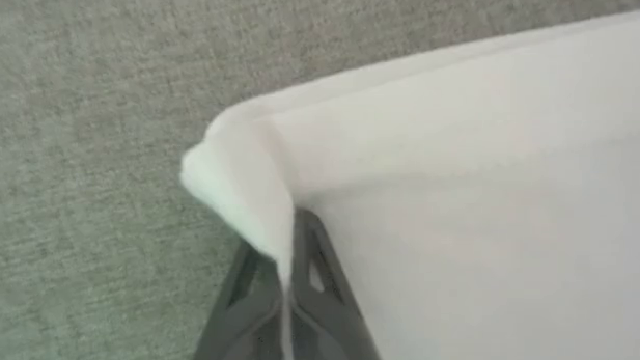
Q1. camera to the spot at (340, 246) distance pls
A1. I'd say 10.2 cm.

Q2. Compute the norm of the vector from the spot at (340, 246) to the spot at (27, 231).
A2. Roughly 6.5 cm.

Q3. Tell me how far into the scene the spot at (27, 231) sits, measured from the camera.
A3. 10.6 cm or so.

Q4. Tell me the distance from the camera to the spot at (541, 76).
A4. The depth is 10.4 cm.

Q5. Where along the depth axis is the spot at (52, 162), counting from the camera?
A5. Roughly 10.6 cm from the viewpoint.

